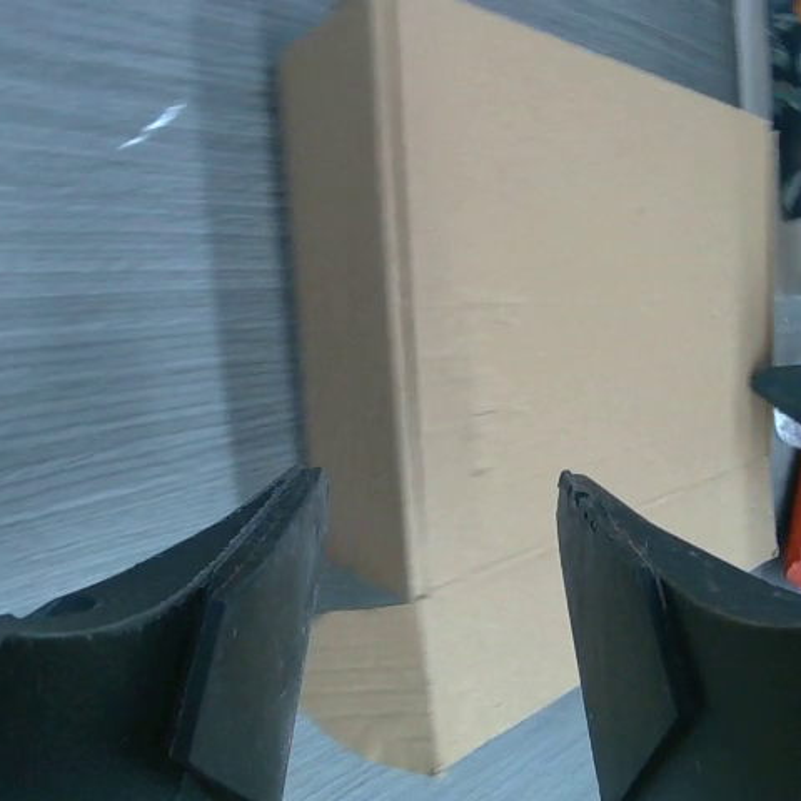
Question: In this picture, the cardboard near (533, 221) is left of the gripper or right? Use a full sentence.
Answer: With the gripper as reference, the cardboard near (533, 221) sits to the right.

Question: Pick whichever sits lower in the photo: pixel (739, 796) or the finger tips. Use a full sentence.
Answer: Pixel (739, 796) is lower in the photo.

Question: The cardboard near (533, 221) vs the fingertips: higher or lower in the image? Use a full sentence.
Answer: The cardboard near (533, 221) is higher in the image.

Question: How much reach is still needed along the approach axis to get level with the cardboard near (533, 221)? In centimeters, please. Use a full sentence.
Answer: Projected onto the approach axis, the distance from the fingertips to the cardboard near (533, 221) comes to 11.1 cm.

